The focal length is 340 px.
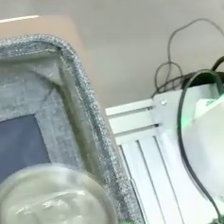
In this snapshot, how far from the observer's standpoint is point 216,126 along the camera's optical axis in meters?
0.456

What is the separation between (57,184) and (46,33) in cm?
27.5

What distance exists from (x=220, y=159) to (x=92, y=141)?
24.4cm

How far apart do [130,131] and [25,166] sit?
242 millimetres

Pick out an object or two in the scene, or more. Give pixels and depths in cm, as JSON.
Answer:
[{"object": "crushed red can", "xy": [50, 221], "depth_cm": 12.7}]

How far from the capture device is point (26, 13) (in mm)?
1379

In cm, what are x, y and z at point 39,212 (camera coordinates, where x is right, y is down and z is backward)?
(-2.8, 3.9, -12.8)

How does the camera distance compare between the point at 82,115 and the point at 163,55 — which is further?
the point at 163,55

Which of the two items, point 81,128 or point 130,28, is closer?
point 81,128

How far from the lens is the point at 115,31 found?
1478 mm

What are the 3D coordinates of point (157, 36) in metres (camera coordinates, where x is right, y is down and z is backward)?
(0.213, -0.345, -1.544)

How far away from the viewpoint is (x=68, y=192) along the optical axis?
0.136 metres

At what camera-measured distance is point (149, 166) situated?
0.503 metres

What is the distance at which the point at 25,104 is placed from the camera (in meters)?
0.318

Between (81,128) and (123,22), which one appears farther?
(123,22)

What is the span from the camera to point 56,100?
1.054 feet

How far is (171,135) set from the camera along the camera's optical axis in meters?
0.529

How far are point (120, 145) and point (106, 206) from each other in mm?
368
